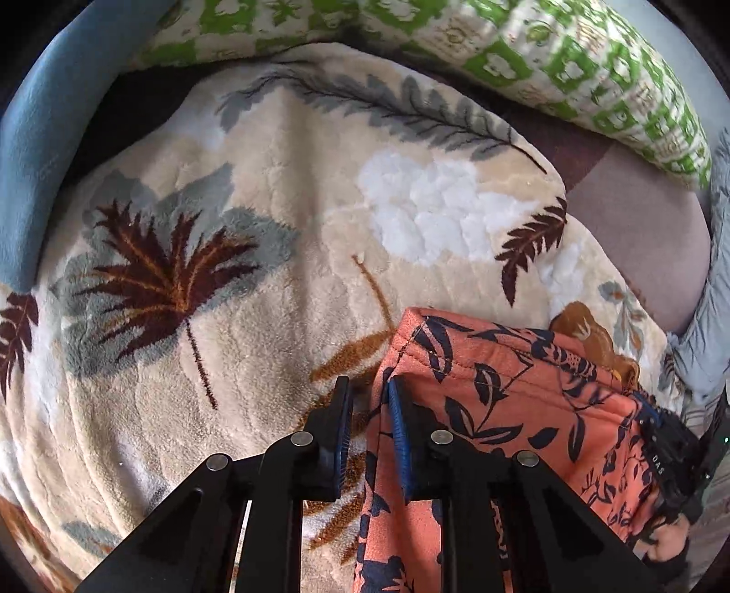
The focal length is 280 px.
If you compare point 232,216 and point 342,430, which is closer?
point 342,430

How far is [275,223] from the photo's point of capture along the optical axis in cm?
13.6

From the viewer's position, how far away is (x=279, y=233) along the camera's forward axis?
0.137 m

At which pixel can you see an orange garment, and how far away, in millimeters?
(502, 379), 139 millimeters

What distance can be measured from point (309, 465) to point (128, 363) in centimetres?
11.0

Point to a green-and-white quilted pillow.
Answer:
(570, 59)

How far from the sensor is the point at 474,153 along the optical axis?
189 mm

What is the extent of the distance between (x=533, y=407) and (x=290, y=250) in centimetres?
16.1

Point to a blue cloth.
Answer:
(32, 151)

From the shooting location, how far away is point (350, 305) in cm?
14.8

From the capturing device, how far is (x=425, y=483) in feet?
0.214

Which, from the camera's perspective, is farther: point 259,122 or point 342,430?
point 259,122

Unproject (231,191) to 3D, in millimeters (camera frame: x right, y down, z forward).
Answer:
(-73, -62, 131)

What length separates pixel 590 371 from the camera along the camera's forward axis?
157 millimetres

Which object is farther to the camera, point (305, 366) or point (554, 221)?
point (554, 221)

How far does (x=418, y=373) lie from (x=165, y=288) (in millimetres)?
135

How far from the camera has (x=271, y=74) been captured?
147mm

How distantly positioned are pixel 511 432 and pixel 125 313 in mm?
216

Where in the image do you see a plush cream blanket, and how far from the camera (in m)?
(256, 274), 0.129 m

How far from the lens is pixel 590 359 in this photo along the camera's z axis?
0.562 feet

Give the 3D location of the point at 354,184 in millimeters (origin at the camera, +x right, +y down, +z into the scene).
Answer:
(-8, -78, 168)
